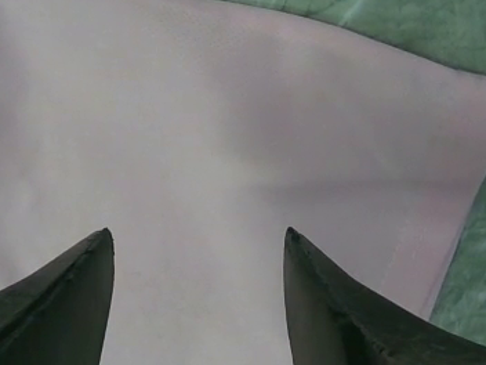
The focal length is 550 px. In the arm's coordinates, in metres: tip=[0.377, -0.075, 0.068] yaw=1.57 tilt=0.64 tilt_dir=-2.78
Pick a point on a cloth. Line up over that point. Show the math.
Cloth: pixel (40, 83)
Where the gripper would land: (241, 185)
Gap right in the picture ~ -0.080 m
Gap up in the picture ~ 0.036 m
Picture right, in the arm's axes = (cos(yaw), sin(yaw)) = (cos(1.57), sin(1.57)) = (0.001, 1.000)
Picture up, in the arm's axes = (-sin(yaw), cos(yaw)) = (-1.000, 0.001)
Move = gap right * picture right + gap up * picture up = -0.080 * (0.001, 1.000) + 0.036 * (-1.000, 0.001) = (-0.036, -0.080) m
Target = tip + move = (0.377, -0.075) + (-0.036, -0.080) = (0.341, -0.155) m
Length of the move = sqrt((-0.036)**2 + (-0.080)**2) = 0.088 m
Lined up to begin with (within 0.02 m)? 0.088 >= 0.02, so no
